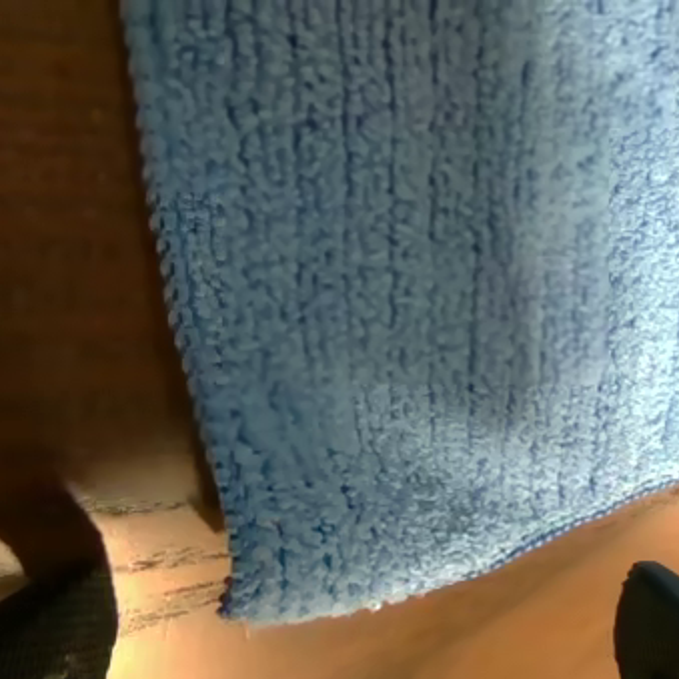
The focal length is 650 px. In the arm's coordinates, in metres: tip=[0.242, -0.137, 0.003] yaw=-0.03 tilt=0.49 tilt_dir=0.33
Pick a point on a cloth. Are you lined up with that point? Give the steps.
Cloth: pixel (577, 237)
Where the gripper would land: (349, 588)
Offset right in the image ~ 0.051 m
Offset up in the image ~ 0.049 m
Image right, in the arm's axes = (cos(yaw), sin(yaw)) = (cos(-0.03), sin(-0.03)) = (1.000, -0.030)
Image up, in the arm's axes = (-sin(yaw), cos(yaw)) = (0.030, 1.000)
Move = offset right * image right + offset up * image up = 0.051 * (1.000, -0.030) + 0.049 * (0.030, 1.000) = (0.052, 0.047) m
Target = tip + move = (0.242, -0.137) + (0.052, 0.047) = (0.294, -0.090) m
Distance to move = sqrt(0.052**2 + 0.047**2) = 0.070 m
Lined up (within 0.02 m)? 0.070 >= 0.02, so no
